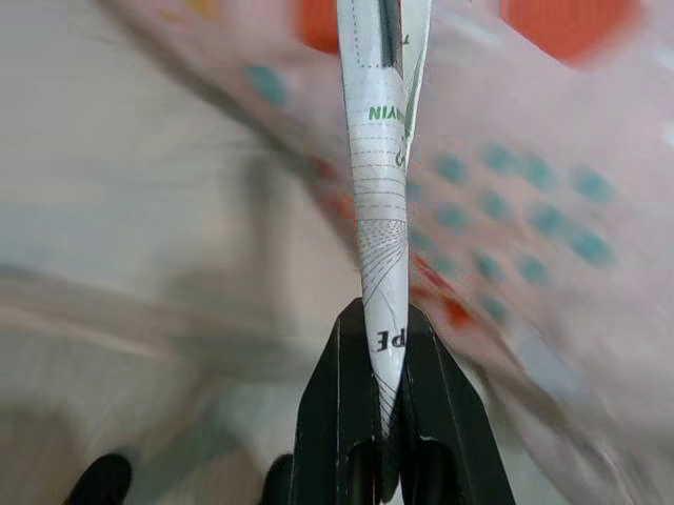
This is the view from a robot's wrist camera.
I'd like to know the distance between the flat white paper wrapper at (381, 189) and the surface at (233, 452). Measure in inches.
~31.8 inches
Depth of the flat white paper wrapper at (381, 189) from the viewer? Measure in inches.
~3.0 inches
Estimate depth: the surface at (374, 81). Measure in inches.
~3.1 inches
How far does the camera sit from the surface at (233, 452)? Measure in inches.
~29.9 inches
Which one is more distant from the lens: the surface at (475, 106) or the surface at (309, 41)?
the surface at (309, 41)
Which object lies further away from the lens, the surface at (350, 345) or the surface at (532, 146)?
the surface at (532, 146)
